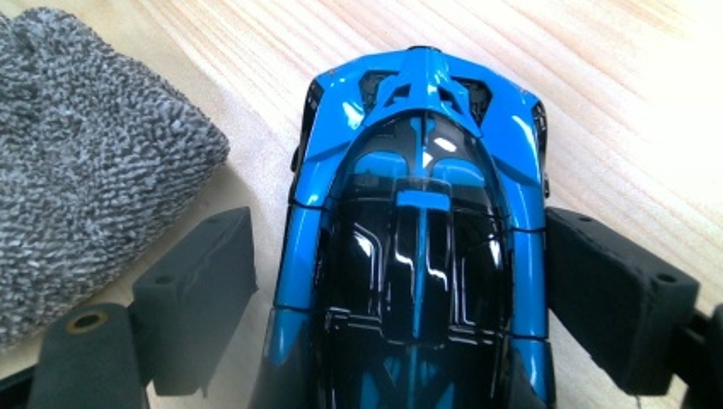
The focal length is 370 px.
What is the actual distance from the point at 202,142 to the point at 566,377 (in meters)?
0.12

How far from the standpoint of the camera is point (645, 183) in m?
0.12

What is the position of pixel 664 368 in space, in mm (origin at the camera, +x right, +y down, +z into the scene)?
(51, 28, 61)

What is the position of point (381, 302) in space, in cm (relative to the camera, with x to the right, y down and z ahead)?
(0.4, 1.9, 7.1)

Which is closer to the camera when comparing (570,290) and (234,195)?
(570,290)

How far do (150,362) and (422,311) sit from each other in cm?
4.7

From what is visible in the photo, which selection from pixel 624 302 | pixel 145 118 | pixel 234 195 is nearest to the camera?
pixel 624 302

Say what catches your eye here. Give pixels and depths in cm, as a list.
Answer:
- cloth [75,171]: 9.7 cm
- blue toy car [418,256]: 7.2 cm

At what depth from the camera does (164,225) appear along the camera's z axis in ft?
0.33

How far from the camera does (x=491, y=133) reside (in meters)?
0.09

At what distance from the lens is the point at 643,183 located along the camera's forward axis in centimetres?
12.0

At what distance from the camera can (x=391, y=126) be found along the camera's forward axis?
0.09m

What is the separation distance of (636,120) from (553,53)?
38 mm

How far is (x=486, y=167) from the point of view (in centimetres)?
8.2

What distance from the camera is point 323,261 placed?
7.7cm

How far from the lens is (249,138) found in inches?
4.99

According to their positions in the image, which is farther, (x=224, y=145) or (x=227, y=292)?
(x=224, y=145)

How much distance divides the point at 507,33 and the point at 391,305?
0.407 feet
